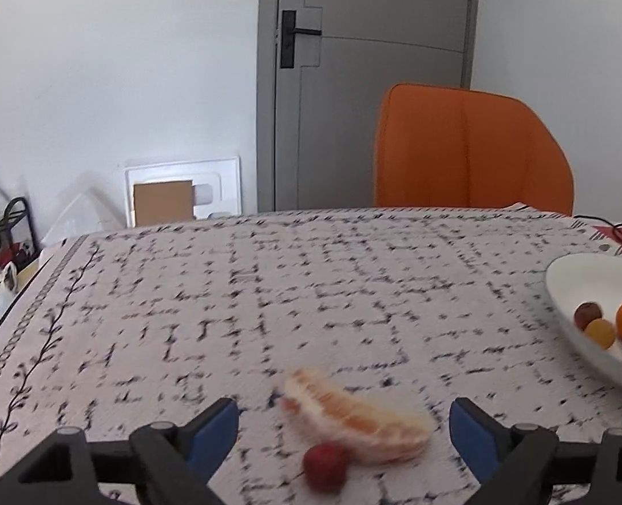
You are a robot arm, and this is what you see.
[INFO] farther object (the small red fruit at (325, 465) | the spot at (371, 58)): the spot at (371, 58)
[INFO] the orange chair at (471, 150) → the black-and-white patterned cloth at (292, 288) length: 638 mm
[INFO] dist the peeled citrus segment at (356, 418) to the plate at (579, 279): 259 mm
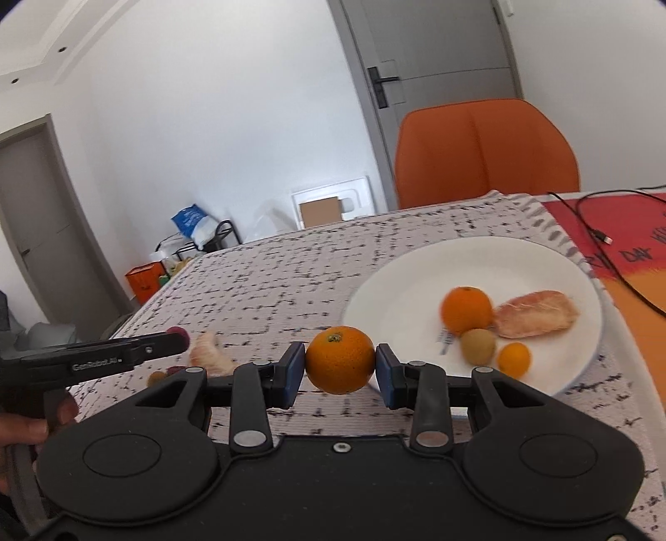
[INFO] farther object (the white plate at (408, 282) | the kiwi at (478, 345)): the white plate
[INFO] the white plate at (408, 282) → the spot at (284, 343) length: 136 mm
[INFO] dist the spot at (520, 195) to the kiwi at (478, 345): 366 mm
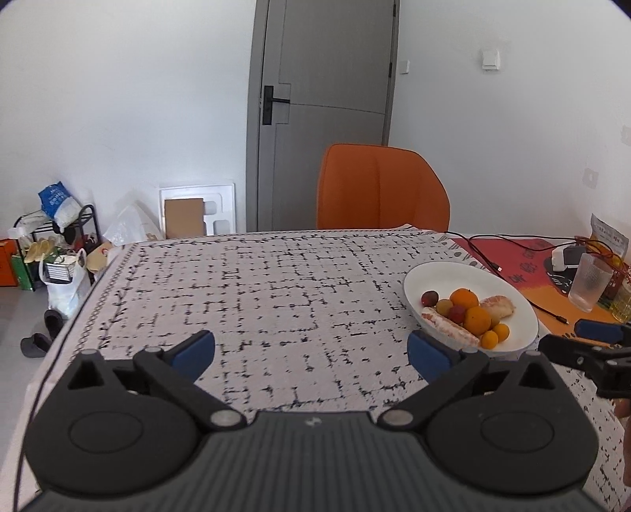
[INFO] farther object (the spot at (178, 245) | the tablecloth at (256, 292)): the spot at (178, 245)
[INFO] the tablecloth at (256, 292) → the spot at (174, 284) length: 127 mm
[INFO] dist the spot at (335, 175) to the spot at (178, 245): 479 mm
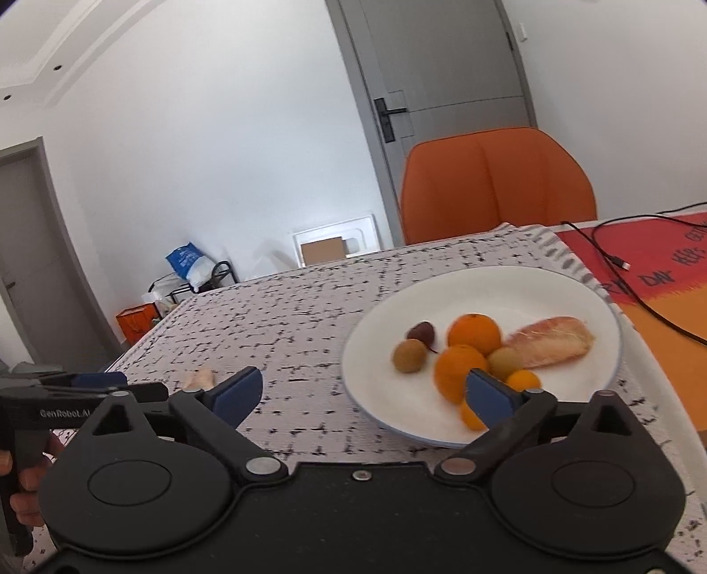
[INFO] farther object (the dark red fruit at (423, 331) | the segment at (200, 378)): the segment
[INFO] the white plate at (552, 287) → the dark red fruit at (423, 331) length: 121 mm
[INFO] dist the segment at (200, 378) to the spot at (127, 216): 2329 mm
